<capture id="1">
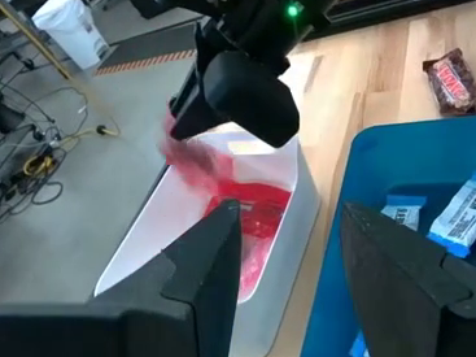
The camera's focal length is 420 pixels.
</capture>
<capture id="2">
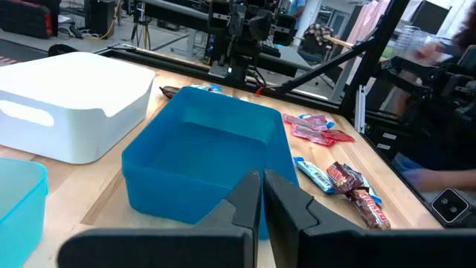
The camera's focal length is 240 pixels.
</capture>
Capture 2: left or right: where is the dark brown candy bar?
right
